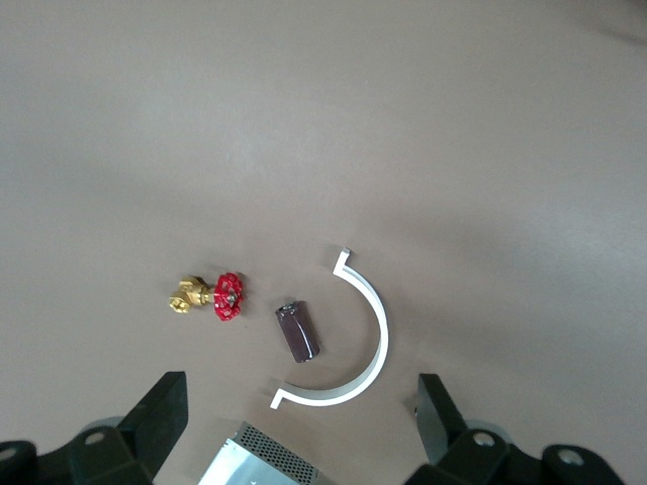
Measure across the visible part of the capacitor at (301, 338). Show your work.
Real span ≈ 6.6 cm
Edge pixels: (288, 303), (309, 360)
Span in pixels = √((309 - 288)² + (360 - 303)²) = 61 px
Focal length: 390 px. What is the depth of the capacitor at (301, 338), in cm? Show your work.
Depth = focal length · real span / span in pixels = 390 · 6.6 / 61 = 42.2 cm
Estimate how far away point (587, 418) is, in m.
0.427
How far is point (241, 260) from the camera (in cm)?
44.3
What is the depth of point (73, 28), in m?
0.423
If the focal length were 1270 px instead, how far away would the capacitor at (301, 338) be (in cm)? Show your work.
Depth = focal length · real span / span in pixels = 1270 · 6.6 / 61 = 137.4 cm
